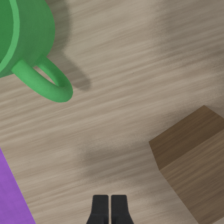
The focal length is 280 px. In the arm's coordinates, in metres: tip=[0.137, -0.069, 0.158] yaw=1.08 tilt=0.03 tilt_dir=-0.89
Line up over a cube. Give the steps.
Cube: at (208, 165)
Where the gripper would land: (110, 134)
Gap right in the picture ≈ 0.067 m
Gap up in the picture ≈ -0.004 m
Picture right, in the arm's axes = (cos(yaw), sin(yaw)) = (cos(1.08), sin(1.08)) = (0.471, 0.882)
Picture up, in the arm's axes = (-sin(yaw), cos(yaw)) = (-0.882, 0.471)
Move = gap right × picture right + gap up × picture up = 0.067 × (0.471, 0.882) + (-0.004) × (-0.882, 0.471) = (0.035, 0.057) m
Goal = tip + move = (0.137, -0.069) + (0.035, 0.057) = (0.172, -0.012) m
Distance to move = √(0.035² + 0.057²) = 0.067 m
Lined up before the move (within 0.02 m)? 0.067 ≥ 0.02, so no
